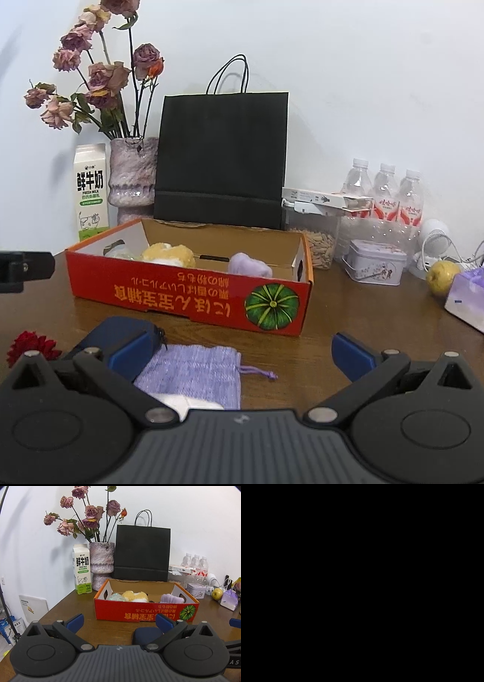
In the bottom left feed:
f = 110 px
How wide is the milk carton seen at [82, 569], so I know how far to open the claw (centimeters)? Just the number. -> 7.9
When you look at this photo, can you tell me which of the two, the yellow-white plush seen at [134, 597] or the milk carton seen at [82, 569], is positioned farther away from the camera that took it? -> milk carton
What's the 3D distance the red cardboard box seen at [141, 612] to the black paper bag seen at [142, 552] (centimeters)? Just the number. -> 29.4
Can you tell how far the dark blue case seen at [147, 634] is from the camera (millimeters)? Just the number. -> 235
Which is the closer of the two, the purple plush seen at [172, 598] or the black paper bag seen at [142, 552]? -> purple plush
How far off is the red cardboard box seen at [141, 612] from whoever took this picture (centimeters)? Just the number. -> 31.1
